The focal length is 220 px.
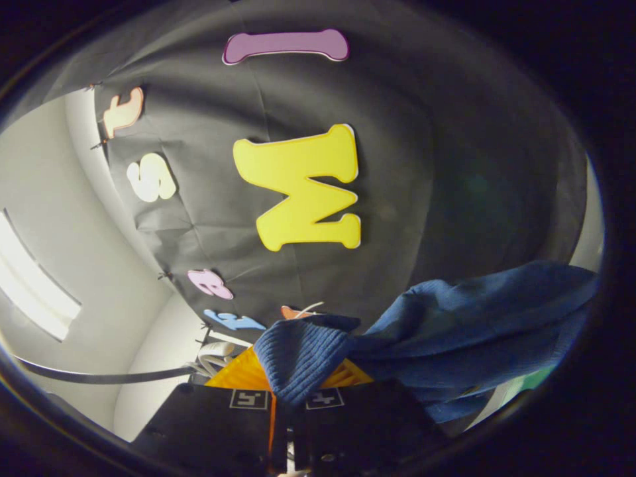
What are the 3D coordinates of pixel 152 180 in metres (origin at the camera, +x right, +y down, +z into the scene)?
(-0.575, -0.244, 0.563)

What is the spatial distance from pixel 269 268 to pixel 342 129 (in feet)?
1.65

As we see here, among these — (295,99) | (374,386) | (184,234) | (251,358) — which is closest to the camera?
(374,386)

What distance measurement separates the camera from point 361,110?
34.5 centimetres

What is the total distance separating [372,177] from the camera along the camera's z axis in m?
0.43

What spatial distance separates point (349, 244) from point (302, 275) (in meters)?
0.20

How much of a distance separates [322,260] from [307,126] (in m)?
0.39

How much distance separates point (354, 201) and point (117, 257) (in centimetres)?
195.7

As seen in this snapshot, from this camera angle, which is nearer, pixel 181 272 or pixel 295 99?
pixel 295 99

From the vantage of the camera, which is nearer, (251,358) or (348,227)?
(251,358)

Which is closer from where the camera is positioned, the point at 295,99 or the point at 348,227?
the point at 295,99

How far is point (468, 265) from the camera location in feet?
1.59

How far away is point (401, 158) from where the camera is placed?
0.39m

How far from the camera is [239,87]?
0.34 meters

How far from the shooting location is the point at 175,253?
0.74 metres

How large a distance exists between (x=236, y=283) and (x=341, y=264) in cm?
41.7

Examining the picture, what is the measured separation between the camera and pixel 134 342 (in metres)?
1.21

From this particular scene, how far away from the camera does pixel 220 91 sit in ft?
1.16

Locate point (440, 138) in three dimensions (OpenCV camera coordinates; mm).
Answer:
(261, -229, 340)

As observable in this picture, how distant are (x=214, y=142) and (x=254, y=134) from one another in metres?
0.12

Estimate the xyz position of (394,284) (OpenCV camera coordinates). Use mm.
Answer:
(227, 149, 583)

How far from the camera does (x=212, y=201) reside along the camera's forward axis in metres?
0.56

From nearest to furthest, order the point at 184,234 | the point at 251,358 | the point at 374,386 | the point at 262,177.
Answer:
1. the point at 374,386
2. the point at 251,358
3. the point at 262,177
4. the point at 184,234
